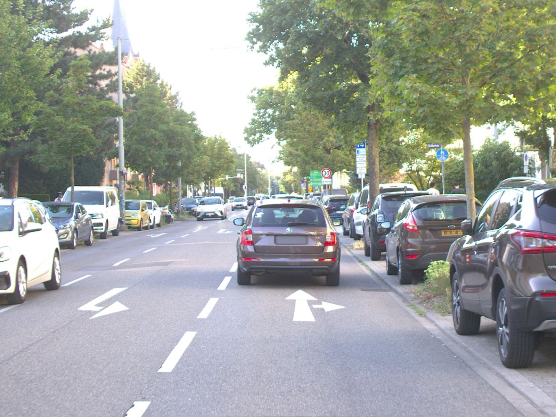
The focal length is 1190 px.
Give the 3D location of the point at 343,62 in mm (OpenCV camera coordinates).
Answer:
(1781, -3976, 32501)

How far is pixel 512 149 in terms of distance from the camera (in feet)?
194

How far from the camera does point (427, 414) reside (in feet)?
26.9

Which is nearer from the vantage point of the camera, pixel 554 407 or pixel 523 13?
pixel 554 407

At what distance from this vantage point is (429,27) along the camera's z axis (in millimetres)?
14813

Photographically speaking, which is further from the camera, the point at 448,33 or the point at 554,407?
the point at 448,33

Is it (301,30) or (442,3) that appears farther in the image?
(301,30)

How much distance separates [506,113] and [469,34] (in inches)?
70.7

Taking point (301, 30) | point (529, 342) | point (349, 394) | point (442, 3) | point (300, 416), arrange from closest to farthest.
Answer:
1. point (300, 416)
2. point (349, 394)
3. point (529, 342)
4. point (442, 3)
5. point (301, 30)

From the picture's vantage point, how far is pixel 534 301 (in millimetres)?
9403

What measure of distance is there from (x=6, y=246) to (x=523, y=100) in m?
7.62

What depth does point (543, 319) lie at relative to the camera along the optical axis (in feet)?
31.1

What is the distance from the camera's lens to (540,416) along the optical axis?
26.6 ft

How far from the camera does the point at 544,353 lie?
32.4ft

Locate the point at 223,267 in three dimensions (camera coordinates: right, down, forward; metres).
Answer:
(-1.13, 1.21, 24.66)

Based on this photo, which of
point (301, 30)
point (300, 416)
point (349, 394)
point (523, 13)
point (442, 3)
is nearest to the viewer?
point (300, 416)

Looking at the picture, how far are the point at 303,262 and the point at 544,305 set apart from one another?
9498mm

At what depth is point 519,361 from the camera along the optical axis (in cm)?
991

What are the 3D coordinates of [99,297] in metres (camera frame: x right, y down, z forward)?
(-2.63, 1.31, 17.61)

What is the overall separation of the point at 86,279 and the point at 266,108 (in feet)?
182

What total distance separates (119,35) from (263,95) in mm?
19126

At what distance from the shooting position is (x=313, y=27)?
32.3 meters

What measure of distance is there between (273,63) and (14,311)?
69.5 feet
